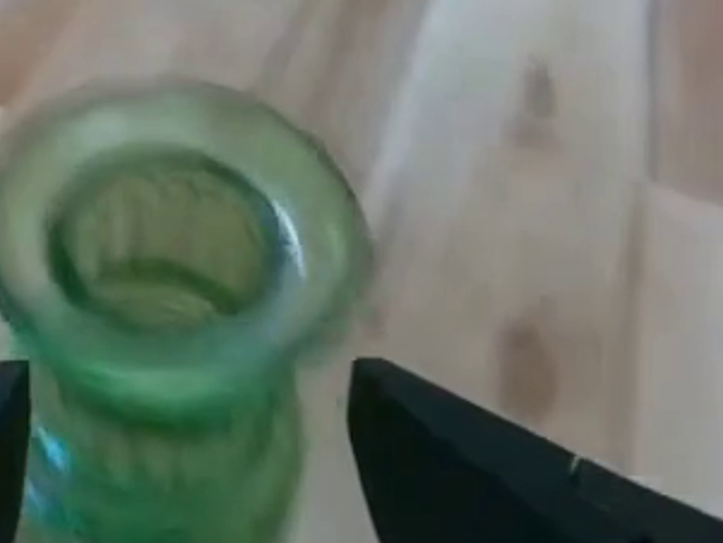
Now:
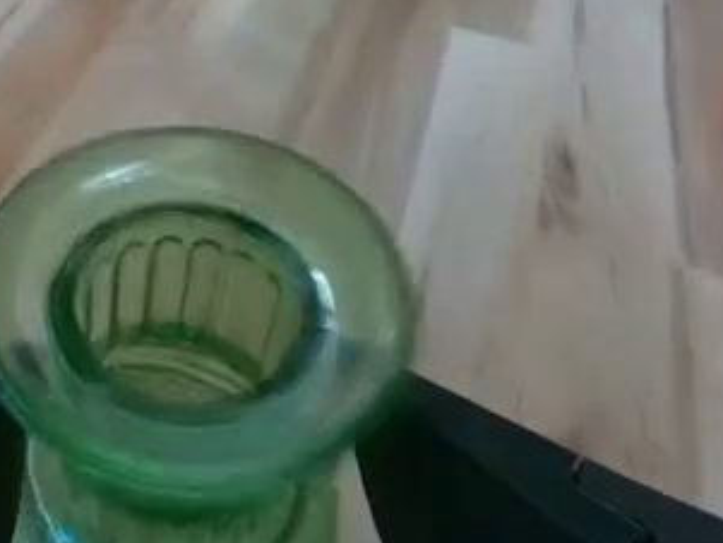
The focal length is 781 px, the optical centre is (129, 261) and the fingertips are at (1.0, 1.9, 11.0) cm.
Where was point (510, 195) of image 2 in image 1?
[488, 114]
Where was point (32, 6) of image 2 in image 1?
out of view
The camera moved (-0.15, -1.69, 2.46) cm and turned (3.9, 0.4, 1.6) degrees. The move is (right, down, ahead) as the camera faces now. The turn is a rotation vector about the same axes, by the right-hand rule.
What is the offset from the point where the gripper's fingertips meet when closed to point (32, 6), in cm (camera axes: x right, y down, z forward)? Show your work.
Match in image 1: out of view, so can't triangulate
Depth by eye ≈ 33.6 cm
Right of the camera = (x - centre x) × depth / focal length = (32 - 129) × 33.6 / 781 = -4.2 cm
Down from the camera = (y - centre y) × depth / focal length = (6 - 261) × 33.6 / 781 = -11.0 cm
Offset = (right, down, depth) - fingertips = (-4.2, -11.0, 33.6) - (1.0, 1.9, 11.0) = (-5.2, -12.9, 22.6) cm
Between the fingers? no
